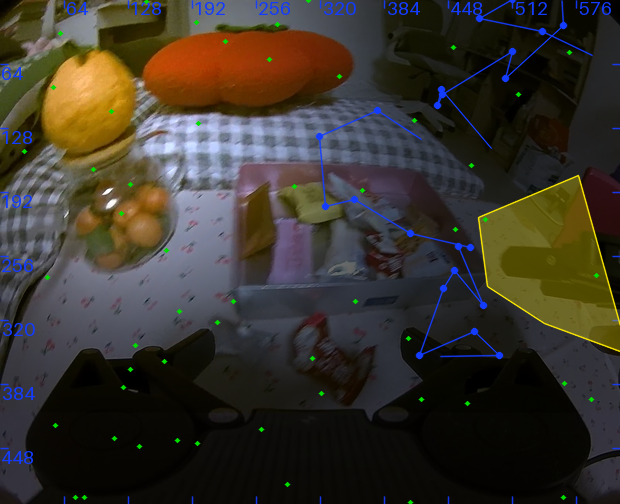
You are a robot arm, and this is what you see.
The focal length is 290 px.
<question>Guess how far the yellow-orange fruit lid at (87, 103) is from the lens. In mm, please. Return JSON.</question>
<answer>{"estimate_mm": 151}</answer>
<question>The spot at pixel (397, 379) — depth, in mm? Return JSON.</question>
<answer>{"estimate_mm": 220}</answer>
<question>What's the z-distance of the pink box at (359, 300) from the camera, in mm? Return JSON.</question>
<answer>{"estimate_mm": 246}</answer>
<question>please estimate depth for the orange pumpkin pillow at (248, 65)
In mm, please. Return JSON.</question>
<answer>{"estimate_mm": 307}</answer>
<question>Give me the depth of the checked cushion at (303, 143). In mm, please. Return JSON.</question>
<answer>{"estimate_mm": 377}</answer>
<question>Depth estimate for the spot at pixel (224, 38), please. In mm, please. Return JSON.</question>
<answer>{"estimate_mm": 317}</answer>
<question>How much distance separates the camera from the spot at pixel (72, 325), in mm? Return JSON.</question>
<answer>{"estimate_mm": 209}</answer>
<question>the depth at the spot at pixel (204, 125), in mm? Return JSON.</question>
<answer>{"estimate_mm": 350}</answer>
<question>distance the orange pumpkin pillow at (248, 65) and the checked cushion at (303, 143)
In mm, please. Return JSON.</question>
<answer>{"estimate_mm": 135}</answer>
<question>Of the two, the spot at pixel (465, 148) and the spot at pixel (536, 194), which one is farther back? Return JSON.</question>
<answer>{"estimate": "spot at pixel (465, 148)"}</answer>
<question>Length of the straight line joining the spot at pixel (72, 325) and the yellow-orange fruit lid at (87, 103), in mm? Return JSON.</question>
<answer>{"estimate_mm": 204}</answer>
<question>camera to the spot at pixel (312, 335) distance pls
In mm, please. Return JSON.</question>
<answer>{"estimate_mm": 215}</answer>
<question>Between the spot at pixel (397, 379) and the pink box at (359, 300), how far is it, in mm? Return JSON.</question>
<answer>{"estimate_mm": 76}</answer>
